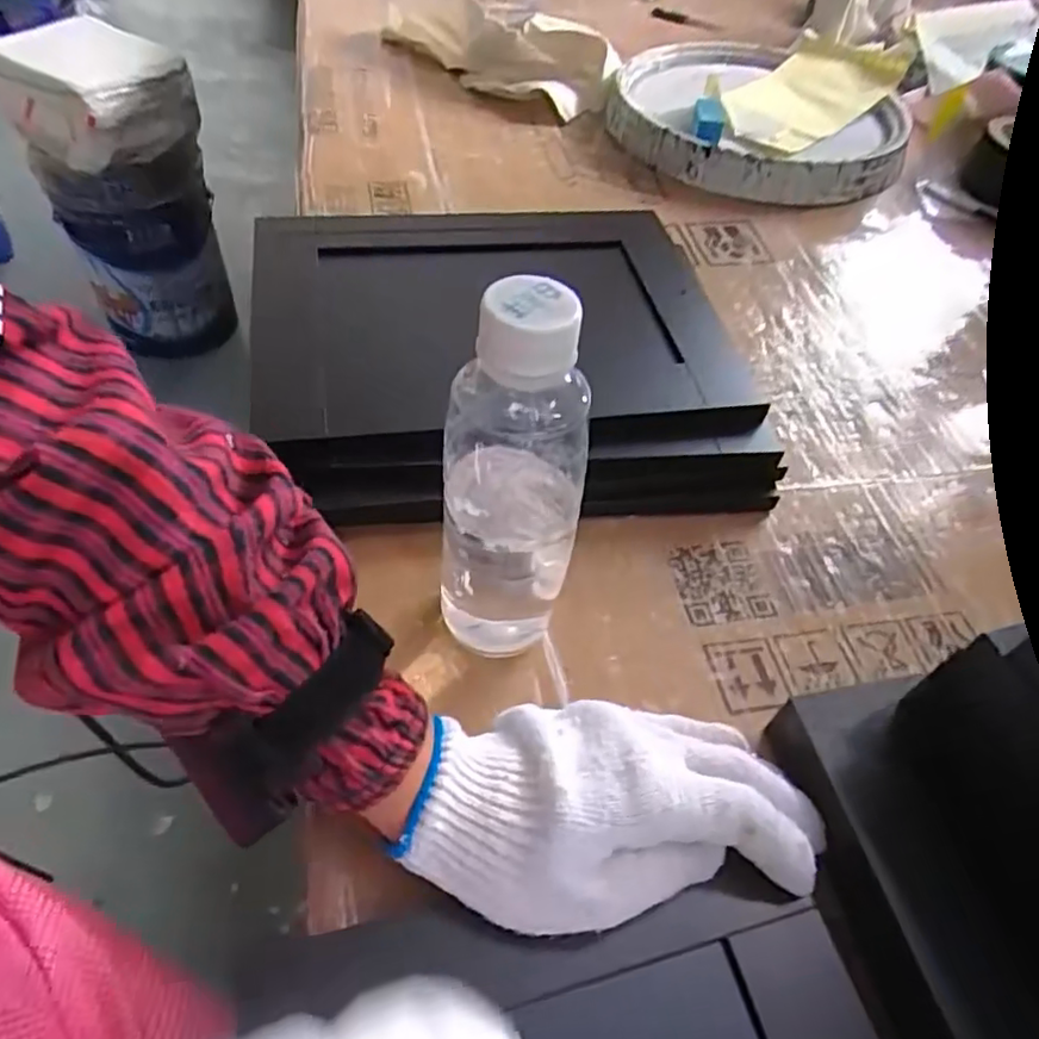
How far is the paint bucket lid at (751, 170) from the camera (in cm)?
69.1
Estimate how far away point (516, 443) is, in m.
0.271
